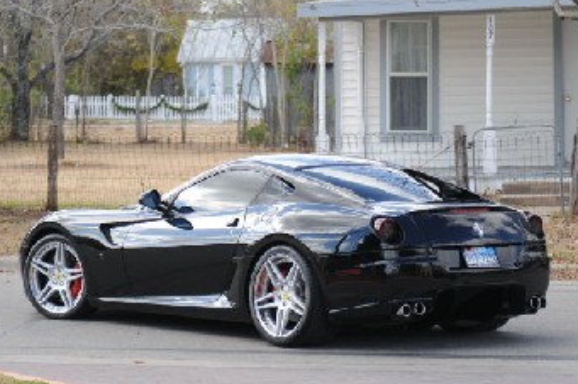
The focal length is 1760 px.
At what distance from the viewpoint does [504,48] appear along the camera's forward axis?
2909 cm

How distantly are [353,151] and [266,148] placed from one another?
771 inches

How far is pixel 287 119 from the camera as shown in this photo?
52.3 meters

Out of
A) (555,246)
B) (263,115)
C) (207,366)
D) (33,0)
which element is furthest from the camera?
(263,115)

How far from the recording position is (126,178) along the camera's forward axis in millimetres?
34027

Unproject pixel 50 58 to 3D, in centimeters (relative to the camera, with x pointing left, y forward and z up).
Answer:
(737, 5409, 413)

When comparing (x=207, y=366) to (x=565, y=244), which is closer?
(x=207, y=366)

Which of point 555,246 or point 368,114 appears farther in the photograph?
point 368,114

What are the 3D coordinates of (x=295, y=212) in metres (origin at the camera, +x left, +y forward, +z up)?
(-0.05, 13.14, -0.15)

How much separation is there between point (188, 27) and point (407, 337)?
51.6 m

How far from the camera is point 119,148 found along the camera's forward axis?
43438mm

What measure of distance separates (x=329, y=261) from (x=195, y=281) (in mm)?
1495

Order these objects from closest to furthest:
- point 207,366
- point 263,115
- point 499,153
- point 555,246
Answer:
point 207,366 → point 555,246 → point 499,153 → point 263,115

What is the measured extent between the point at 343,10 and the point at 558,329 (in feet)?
46.7

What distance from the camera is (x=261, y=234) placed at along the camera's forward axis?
43.4ft

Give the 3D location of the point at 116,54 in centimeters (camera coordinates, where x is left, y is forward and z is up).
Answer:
(739, 7513, 588)

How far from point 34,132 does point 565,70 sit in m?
18.8

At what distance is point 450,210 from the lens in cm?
1287

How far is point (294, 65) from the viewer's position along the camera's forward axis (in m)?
55.7

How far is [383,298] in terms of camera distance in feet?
41.4

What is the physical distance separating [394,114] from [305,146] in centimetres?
175

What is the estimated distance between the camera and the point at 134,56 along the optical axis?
78.3 m
